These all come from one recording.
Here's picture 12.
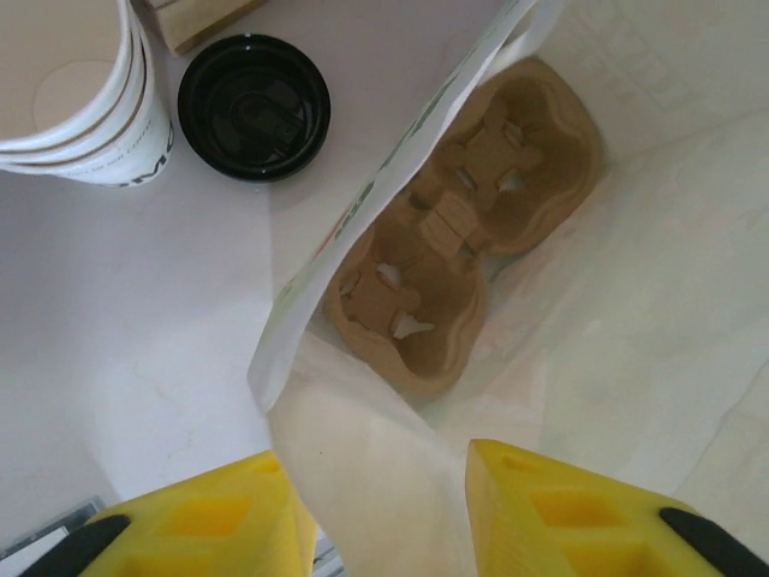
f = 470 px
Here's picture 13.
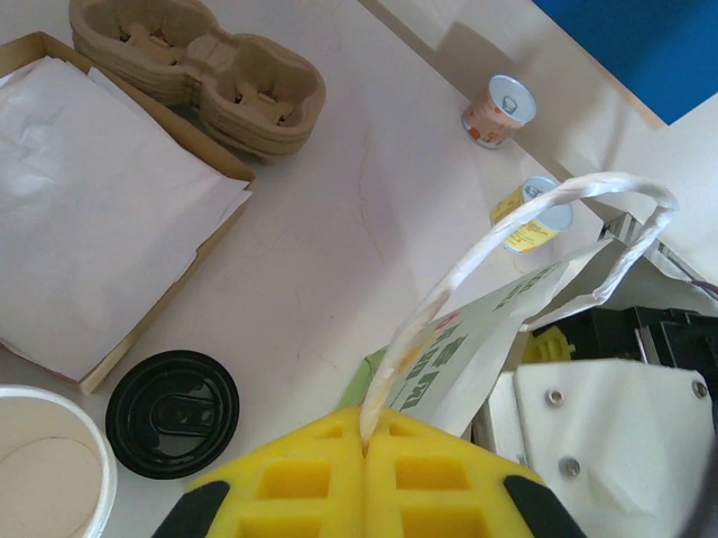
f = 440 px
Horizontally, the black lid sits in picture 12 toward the left.
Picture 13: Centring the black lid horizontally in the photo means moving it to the right.
